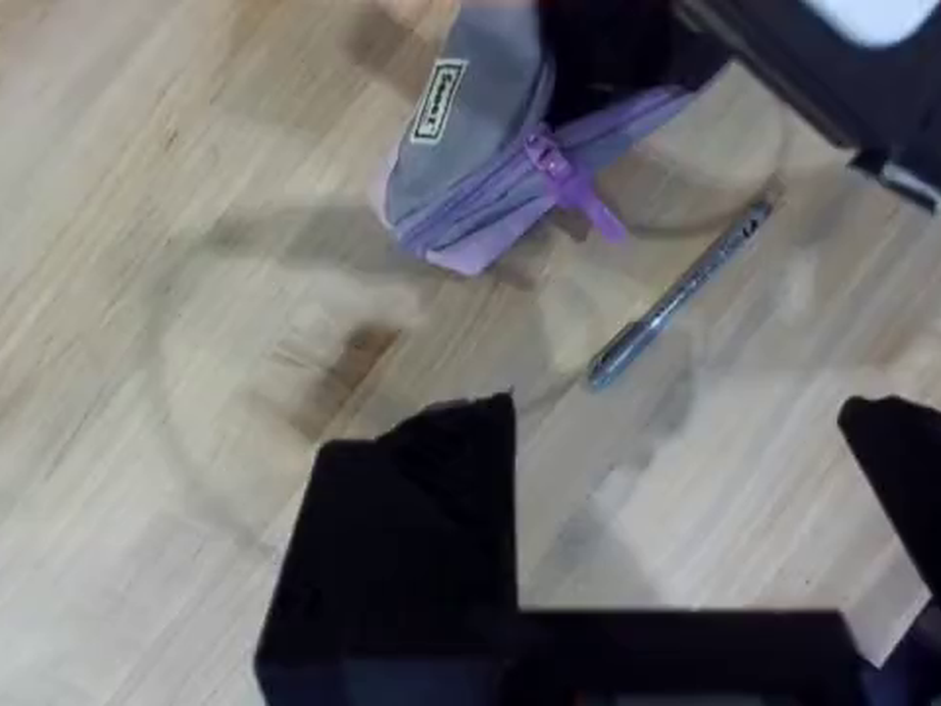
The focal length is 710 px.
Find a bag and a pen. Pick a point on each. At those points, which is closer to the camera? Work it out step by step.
Bag: at (475, 136), depth ≈ 29.8 cm
Pen: at (683, 295), depth ≈ 39.7 cm
Depths: 29.8 < 39.7
Answer: bag
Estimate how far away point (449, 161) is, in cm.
30.5
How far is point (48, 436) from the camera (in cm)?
35.1
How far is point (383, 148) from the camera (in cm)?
36.9
